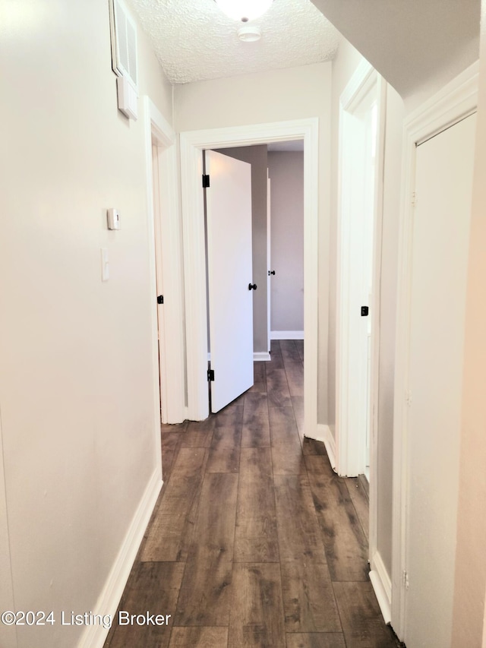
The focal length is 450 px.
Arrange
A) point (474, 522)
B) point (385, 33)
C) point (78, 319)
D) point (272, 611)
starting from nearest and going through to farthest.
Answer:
1. point (474, 522)
2. point (385, 33)
3. point (78, 319)
4. point (272, 611)

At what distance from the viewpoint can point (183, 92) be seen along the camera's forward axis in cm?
306

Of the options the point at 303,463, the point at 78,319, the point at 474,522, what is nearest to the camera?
the point at 474,522

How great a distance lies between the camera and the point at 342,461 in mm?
2613

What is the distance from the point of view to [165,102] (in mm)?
2850

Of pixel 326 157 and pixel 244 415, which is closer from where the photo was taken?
pixel 326 157

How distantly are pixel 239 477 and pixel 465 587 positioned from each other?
191 centimetres

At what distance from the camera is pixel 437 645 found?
4.00ft

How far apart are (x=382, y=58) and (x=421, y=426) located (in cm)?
103

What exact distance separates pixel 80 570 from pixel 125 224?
1.31 metres

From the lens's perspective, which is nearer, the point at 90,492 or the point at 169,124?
the point at 90,492

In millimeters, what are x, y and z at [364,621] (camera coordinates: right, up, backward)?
(427, -1050, -1601)

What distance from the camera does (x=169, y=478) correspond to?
8.72ft

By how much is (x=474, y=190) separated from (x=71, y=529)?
1337 millimetres

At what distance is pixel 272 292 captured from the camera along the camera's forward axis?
6.25 meters

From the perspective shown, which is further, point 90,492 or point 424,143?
point 90,492

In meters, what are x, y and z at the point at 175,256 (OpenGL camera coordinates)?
(-0.48, 0.48, -3.23)

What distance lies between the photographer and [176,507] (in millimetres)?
2352

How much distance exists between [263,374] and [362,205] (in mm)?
2561

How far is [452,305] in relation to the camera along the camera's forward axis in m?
1.09

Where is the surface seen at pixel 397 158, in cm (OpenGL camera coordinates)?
(51, 55, -150)

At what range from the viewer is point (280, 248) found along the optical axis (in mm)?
6168

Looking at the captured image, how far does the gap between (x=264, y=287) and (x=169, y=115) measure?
2.54 meters
